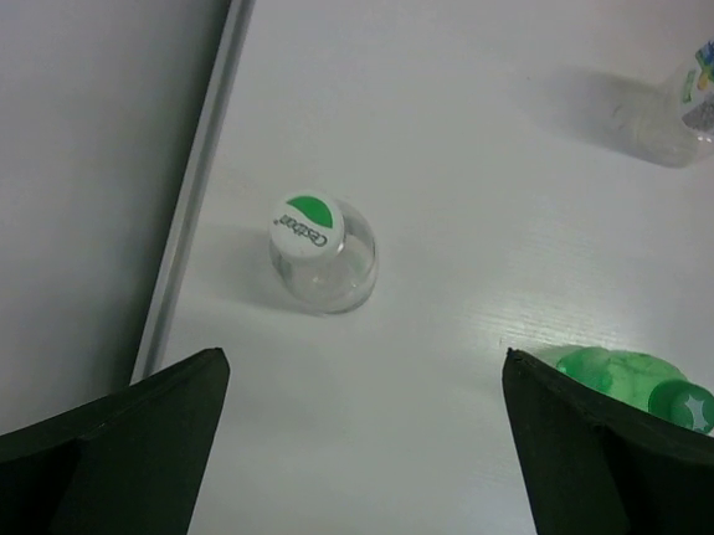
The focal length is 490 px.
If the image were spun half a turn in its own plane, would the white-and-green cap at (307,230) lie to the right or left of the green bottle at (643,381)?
right
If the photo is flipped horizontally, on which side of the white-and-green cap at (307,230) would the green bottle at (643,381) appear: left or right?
left
